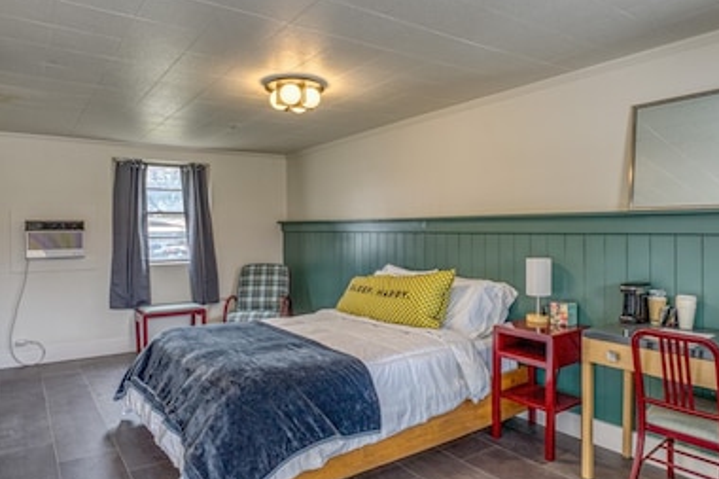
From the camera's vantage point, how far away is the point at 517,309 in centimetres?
377

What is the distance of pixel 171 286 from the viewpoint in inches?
240

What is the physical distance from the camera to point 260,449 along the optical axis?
7.83 ft

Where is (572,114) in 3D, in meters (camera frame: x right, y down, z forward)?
(1.37, -0.80, 3.46)

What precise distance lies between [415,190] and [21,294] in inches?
155

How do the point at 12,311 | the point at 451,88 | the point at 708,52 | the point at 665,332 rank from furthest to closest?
1. the point at 12,311
2. the point at 451,88
3. the point at 708,52
4. the point at 665,332

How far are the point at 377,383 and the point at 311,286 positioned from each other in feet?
10.9

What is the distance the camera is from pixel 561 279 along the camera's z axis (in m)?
3.50

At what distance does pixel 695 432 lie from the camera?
231cm

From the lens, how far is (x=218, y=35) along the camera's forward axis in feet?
8.93

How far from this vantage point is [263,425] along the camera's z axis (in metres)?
2.44

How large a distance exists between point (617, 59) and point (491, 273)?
163 cm

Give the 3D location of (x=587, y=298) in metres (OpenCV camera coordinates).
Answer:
(1.43, 0.37, 3.36)

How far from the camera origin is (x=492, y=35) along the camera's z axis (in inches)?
109

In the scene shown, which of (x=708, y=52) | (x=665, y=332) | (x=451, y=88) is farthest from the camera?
(x=451, y=88)

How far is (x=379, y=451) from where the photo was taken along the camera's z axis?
9.54ft

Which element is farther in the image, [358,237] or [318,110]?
[358,237]

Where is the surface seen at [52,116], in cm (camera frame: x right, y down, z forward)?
(-255, -102, 449)

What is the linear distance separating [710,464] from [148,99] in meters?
4.17

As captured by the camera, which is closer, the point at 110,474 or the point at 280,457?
the point at 280,457

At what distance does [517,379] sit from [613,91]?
1912 mm

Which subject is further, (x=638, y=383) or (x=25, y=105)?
(x=25, y=105)

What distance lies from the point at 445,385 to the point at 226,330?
4.98ft
